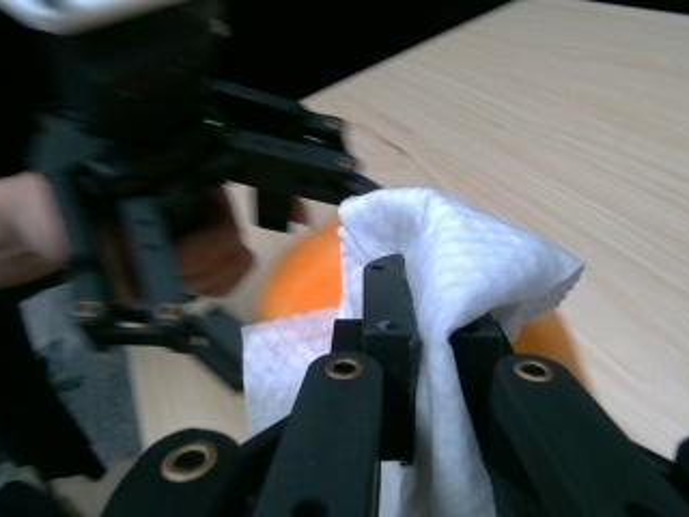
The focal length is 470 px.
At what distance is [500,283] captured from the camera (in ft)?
0.27

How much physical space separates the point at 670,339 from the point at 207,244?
0.23 m

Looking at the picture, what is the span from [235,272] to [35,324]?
1.66m

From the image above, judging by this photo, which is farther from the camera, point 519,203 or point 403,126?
point 403,126

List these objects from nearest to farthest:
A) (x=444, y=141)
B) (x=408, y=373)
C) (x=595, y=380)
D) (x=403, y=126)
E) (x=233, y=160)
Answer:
(x=408, y=373) → (x=233, y=160) → (x=595, y=380) → (x=444, y=141) → (x=403, y=126)

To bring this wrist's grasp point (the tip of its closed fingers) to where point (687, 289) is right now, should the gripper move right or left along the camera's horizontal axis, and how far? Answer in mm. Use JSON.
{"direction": "right", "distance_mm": 168}

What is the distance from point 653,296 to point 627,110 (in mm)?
197

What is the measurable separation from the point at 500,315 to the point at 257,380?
0.06 m

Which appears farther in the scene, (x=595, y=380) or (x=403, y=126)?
(x=403, y=126)

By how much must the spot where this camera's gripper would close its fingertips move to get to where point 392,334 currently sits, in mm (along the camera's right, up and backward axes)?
(-6, -6, 38)

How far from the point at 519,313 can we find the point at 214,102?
148 millimetres

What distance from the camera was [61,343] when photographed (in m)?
1.45

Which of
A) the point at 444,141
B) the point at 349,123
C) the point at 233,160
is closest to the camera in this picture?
the point at 233,160

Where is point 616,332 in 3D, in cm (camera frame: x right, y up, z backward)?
(13.9, -3.8, -23.3)

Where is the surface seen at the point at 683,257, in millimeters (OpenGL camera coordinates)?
(190, 1, -253)

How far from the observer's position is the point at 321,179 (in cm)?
17.9

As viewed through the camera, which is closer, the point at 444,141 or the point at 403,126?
the point at 444,141

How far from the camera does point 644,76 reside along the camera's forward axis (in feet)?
1.30

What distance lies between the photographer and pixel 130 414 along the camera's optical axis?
3.844 ft

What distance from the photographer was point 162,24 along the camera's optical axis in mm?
150

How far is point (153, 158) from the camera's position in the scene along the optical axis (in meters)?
0.16

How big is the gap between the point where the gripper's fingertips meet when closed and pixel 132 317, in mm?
82

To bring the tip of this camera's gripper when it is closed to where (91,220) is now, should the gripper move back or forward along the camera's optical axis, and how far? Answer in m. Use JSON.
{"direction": "forward", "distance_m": 0.047}

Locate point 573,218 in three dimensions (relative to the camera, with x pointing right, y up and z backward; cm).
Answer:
(14.9, 2.6, -29.8)

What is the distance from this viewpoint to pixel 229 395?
0.27m

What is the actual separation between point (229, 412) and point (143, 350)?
93mm

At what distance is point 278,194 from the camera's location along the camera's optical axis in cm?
19.9
